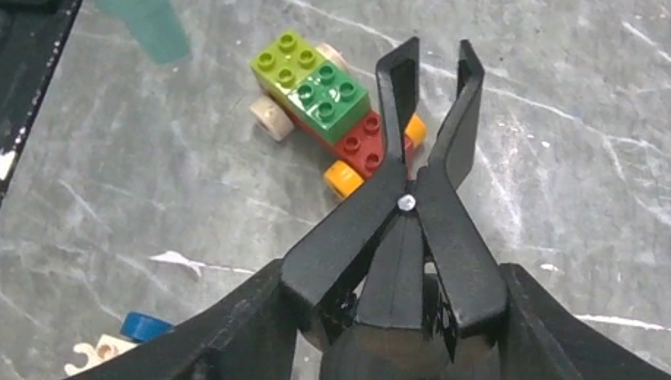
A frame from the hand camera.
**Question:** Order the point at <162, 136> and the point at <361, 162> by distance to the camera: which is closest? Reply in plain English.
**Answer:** The point at <361, 162> is nearer.

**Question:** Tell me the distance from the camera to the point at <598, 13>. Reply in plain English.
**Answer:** It's about 396 mm away.

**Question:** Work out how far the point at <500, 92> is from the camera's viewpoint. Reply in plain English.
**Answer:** Maybe 386 mm.

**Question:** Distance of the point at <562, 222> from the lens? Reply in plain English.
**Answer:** The depth is 350 mm.

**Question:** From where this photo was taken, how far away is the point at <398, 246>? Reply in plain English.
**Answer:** It's about 133 mm away.

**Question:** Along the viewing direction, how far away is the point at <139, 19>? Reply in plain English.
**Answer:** The camera is 255 mm from the point at <139, 19>.

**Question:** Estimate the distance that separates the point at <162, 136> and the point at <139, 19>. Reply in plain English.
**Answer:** About 164 mm apart.

